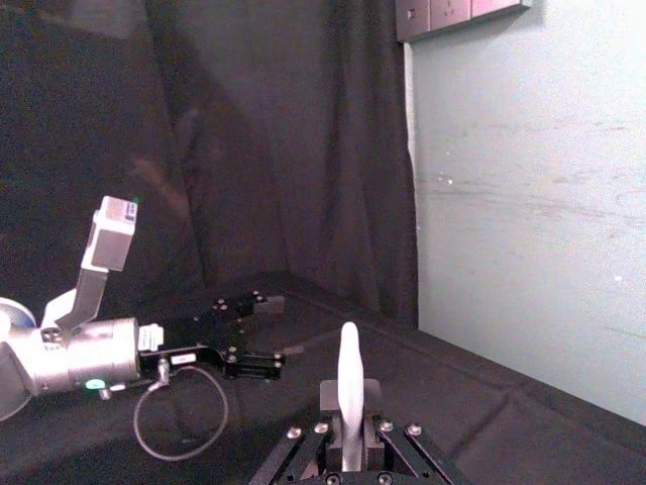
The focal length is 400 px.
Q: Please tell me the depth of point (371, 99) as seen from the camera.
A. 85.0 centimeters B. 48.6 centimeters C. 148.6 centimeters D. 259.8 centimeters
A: A
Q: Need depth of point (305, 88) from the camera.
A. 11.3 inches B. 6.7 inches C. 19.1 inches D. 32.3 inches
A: D
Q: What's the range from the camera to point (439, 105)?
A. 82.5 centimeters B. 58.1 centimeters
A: A
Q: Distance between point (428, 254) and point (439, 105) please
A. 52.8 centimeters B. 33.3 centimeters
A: B
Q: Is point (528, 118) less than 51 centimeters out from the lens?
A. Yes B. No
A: B
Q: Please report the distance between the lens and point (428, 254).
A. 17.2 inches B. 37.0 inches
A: B
